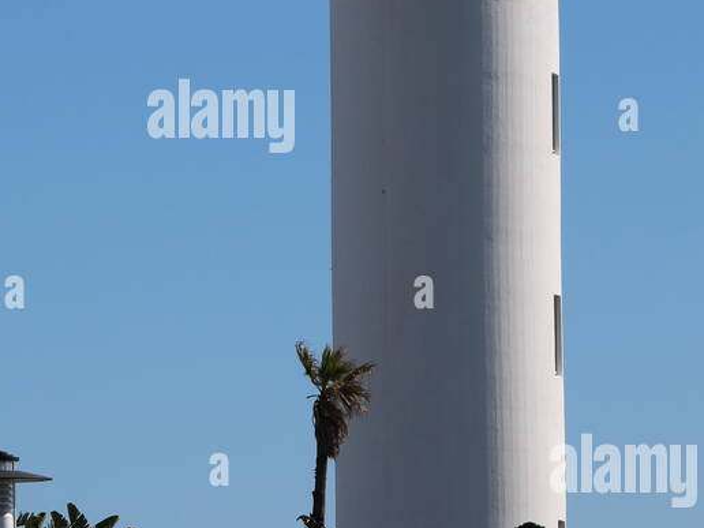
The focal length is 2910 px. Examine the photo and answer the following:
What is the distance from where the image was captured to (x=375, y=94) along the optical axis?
56.8m

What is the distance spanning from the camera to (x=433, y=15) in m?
56.6

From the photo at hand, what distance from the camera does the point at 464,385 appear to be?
55742mm

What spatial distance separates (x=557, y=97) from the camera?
190 ft

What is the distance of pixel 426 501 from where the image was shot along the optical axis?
55365 millimetres

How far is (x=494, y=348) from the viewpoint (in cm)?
5597

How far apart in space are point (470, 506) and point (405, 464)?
145 cm

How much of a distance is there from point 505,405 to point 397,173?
492 cm

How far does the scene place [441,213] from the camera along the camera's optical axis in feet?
184

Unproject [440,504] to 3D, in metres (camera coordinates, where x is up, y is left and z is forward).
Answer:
(-4.54, -1.66, 55.32)

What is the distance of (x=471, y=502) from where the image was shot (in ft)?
182

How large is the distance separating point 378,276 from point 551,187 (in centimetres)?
397

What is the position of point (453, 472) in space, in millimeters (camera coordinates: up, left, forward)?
(-3949, -1920, 55404)

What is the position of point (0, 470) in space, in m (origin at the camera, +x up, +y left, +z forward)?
(-2.06, 3.51, 29.05)

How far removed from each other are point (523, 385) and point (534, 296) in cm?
179

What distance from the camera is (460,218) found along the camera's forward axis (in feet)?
184

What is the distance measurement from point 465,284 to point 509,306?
975 mm

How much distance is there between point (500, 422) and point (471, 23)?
776cm
